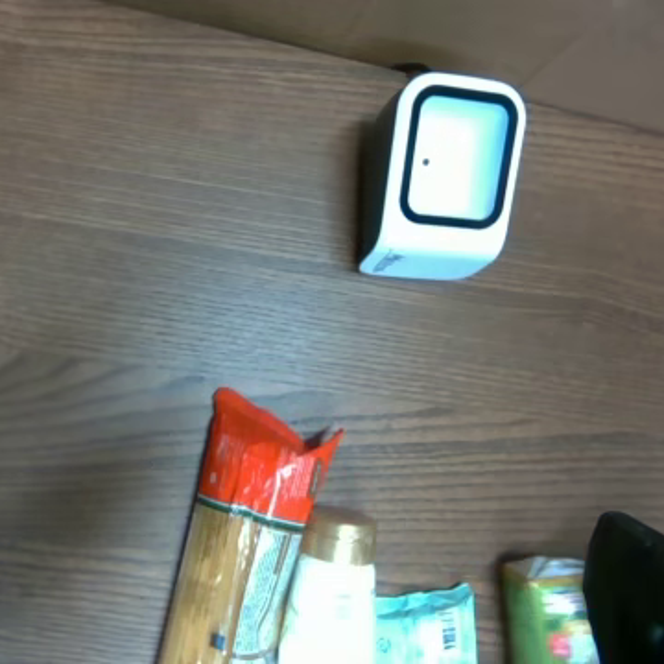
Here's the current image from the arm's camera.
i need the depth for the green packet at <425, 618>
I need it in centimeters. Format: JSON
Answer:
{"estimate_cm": 40.7}
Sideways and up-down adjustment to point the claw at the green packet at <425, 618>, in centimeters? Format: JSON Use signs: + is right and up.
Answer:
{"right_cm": 11.3, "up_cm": -28.2}
